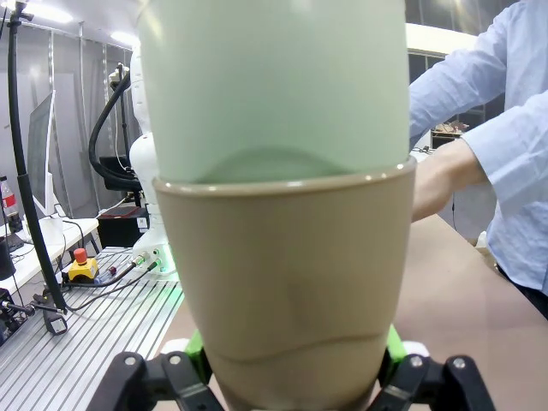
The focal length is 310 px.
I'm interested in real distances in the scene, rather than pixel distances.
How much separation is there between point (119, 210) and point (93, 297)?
1876 millimetres

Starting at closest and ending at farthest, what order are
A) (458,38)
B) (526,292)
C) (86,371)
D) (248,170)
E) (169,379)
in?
(248,170)
(169,379)
(526,292)
(86,371)
(458,38)

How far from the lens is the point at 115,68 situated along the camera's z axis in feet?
13.241

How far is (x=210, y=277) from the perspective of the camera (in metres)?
0.068

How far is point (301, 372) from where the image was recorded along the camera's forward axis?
76 mm

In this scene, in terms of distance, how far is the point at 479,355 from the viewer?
311 millimetres

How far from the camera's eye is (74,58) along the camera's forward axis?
3.001 meters

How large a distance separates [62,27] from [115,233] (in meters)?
2.847

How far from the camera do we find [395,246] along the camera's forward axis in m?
0.070

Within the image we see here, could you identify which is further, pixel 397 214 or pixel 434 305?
pixel 434 305

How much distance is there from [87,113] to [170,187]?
14.866 ft

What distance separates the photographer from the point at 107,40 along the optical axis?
366.0 centimetres

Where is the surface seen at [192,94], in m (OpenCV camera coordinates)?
(-0.016, -0.024, 0.055)

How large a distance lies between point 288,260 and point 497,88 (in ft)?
2.150

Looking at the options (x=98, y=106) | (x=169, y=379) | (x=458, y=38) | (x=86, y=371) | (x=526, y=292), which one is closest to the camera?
(x=169, y=379)

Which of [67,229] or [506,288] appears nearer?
[506,288]

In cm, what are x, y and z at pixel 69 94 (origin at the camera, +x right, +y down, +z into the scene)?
(-260.6, -153.8, 306.8)

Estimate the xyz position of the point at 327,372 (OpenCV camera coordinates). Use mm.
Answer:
(15, 44, 77)

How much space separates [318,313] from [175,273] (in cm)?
82.5

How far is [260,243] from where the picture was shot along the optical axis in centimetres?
6.1

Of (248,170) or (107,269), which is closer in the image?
(248,170)

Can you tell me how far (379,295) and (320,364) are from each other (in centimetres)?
2.5

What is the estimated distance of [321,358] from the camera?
0.245 ft
